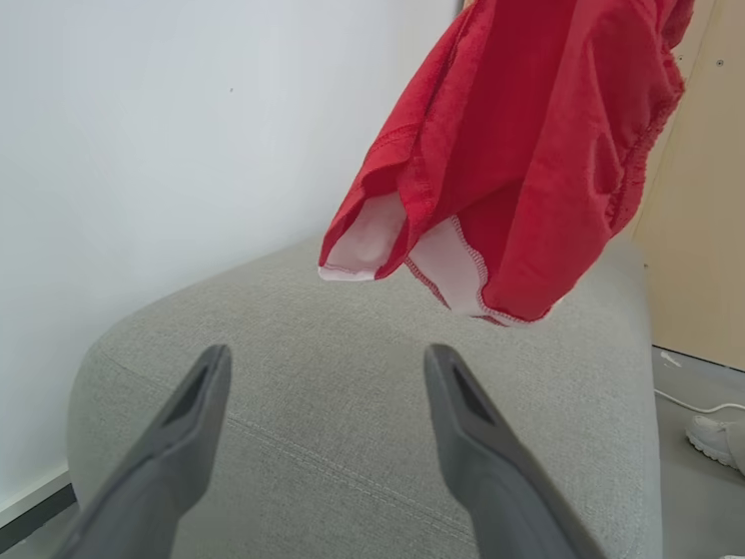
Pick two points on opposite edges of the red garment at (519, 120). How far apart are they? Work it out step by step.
Actual size ~ 12.5 cm
Edges: (420, 69), (642, 183)
Size in the image = sqrt((642 - 420)**2 + (183 - 69)**2) = 250 px
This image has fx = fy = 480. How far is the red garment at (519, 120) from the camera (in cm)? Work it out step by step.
Distance from the camera = focal length * actual size / size in the image = 480 * 12.5 / 250 = 24.0 cm
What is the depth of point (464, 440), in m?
0.09
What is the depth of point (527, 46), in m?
0.23
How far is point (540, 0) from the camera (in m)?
0.21
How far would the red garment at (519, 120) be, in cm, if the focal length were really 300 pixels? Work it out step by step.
Distance from the camera = focal length * actual size / size in the image = 300 * 12.5 / 250 = 15.0 cm
